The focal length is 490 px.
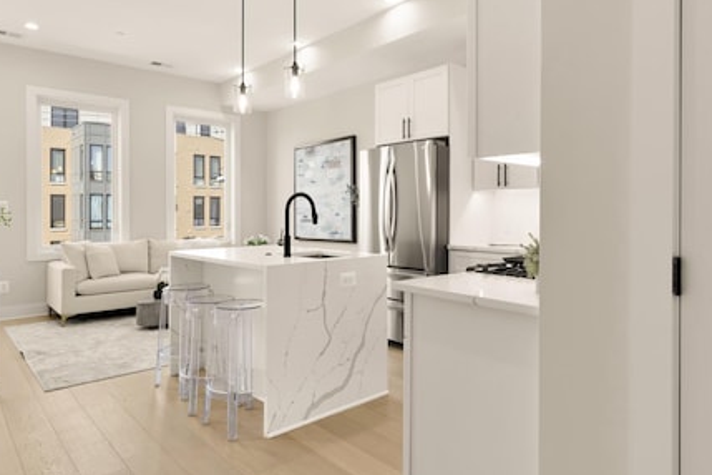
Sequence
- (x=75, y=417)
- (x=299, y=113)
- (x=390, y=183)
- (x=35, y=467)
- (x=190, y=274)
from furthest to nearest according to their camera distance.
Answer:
(x=299, y=113) > (x=390, y=183) > (x=190, y=274) > (x=75, y=417) > (x=35, y=467)

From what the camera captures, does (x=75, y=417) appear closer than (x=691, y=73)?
No

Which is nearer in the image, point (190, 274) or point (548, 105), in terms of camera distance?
point (548, 105)

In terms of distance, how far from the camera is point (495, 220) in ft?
15.0

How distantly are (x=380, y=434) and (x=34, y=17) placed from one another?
192 inches

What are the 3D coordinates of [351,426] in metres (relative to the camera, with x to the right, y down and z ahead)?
(-0.02, 1.07, 2.86)

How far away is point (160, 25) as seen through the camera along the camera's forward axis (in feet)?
15.6

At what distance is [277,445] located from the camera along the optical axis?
2.63 m

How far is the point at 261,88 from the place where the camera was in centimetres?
615

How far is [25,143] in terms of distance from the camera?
553 centimetres

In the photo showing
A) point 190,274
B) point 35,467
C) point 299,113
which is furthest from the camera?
point 299,113

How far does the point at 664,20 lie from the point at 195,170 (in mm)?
6547

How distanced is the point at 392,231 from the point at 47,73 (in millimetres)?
4408

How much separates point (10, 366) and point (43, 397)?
3.07 ft

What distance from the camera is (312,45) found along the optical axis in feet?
16.8

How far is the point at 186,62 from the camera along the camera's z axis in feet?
19.5

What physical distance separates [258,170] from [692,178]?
6.65 metres

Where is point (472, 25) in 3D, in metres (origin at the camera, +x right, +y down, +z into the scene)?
(0.40, -0.73, 1.64)

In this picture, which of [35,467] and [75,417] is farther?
[75,417]

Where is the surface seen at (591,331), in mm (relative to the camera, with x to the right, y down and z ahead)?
(616, 243, 1268)

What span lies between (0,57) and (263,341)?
4.82 meters

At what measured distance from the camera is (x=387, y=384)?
3.42 m

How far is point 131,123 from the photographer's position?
619 centimetres
